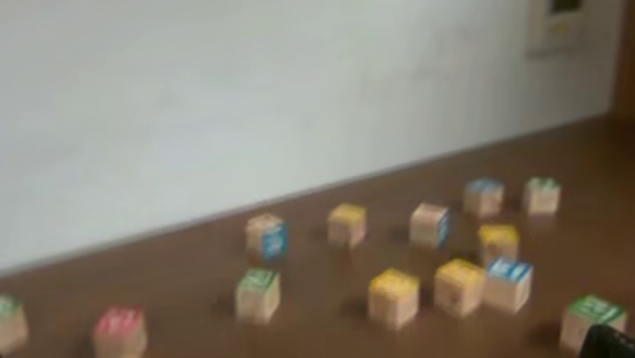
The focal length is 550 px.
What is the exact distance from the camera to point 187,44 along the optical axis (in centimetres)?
61.2

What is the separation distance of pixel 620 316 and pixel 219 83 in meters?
0.460

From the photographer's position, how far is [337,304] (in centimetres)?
50.3

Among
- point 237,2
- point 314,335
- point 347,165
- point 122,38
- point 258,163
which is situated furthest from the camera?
point 347,165

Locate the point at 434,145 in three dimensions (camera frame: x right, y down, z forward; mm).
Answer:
(177, -52, 865)

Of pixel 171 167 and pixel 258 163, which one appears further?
pixel 258 163

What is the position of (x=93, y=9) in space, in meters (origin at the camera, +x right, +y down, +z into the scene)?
(-0.232, -0.175, 0.550)

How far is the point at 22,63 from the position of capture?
1.728 ft

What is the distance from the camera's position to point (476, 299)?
1.608 feet

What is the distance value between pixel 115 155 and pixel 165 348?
25.0 centimetres

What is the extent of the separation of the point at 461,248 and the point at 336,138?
0.810ft

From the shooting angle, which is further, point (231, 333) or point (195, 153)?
point (195, 153)

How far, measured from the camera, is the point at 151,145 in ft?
2.043

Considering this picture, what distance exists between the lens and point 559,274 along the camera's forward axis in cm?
54.1

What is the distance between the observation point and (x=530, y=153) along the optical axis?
878 millimetres

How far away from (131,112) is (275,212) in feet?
0.705

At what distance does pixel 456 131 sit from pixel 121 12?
0.540 m

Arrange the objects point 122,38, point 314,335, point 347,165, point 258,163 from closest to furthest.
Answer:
point 314,335
point 122,38
point 258,163
point 347,165

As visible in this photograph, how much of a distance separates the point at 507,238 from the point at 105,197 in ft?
1.410

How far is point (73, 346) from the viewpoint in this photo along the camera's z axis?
452 millimetres

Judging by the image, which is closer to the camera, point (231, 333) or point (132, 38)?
point (231, 333)

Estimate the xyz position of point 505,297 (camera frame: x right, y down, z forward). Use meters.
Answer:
(0.159, 0.101, 0.484)

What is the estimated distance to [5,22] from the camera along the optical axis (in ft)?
1.671
